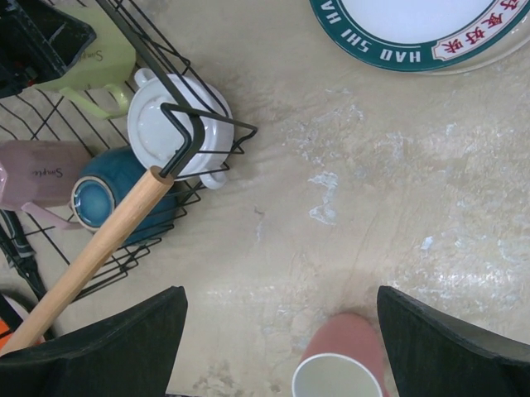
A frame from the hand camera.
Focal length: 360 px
1. Relative to my gripper, is the yellow-green mug seen at (x=101, y=70) on the left or the right?
a: left
b: right
a
2. What is the lateral distance, with direction, from the gripper tips to the white two-handled cup seen at (x=155, y=136)?
a: 125 millimeters to the left
b: 125 millimeters to the right
a
3. what sideways move puts the gripper in line with the pink ceramic mug seen at (x=21, y=173)?
a: 270 millimeters to the right
b: 270 millimeters to the left
b
4. How deep is the white two-handled cup seen at (x=155, y=136) relative to the fingertips, in the gripper's pointing direction?
a: 231 millimeters
b: 108 millimeters
a
